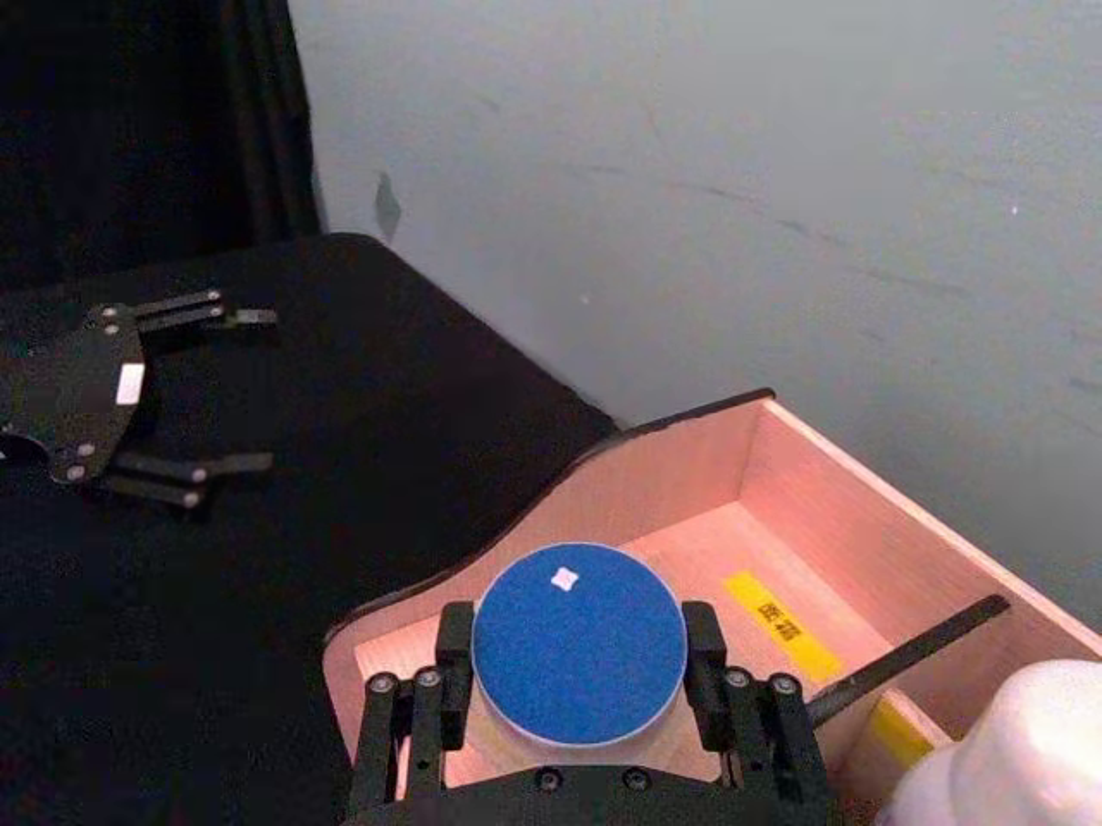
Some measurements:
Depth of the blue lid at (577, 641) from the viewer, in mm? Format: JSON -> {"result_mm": 147}
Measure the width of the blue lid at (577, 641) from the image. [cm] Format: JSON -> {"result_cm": 4.6}
